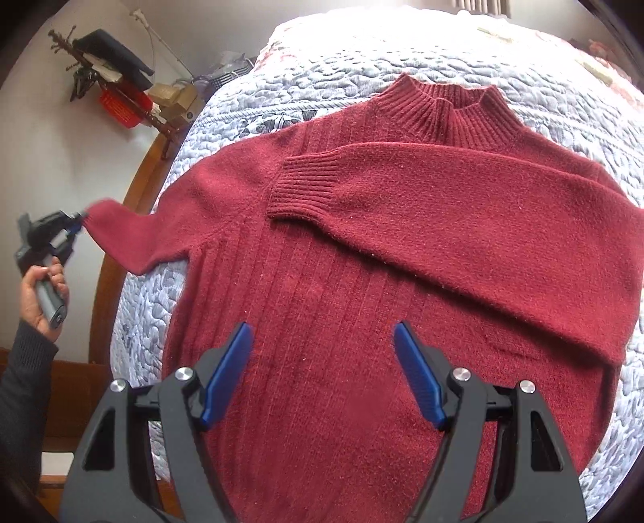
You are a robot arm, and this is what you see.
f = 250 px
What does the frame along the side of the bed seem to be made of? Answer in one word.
Wood
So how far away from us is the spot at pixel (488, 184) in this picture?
approx. 18.1 cm
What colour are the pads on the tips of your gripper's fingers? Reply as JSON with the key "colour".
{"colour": "blue"}
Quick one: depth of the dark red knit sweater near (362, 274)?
approx. 20.7 cm
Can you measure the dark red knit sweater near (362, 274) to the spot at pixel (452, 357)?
approx. 10.1 cm
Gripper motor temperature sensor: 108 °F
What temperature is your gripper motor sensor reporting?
My gripper motor sensor is reporting 108 °F.
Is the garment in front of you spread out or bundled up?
It is spread out, with one sleeve folded across its front.
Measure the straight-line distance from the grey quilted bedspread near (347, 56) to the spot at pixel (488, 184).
approx. 28.2 cm
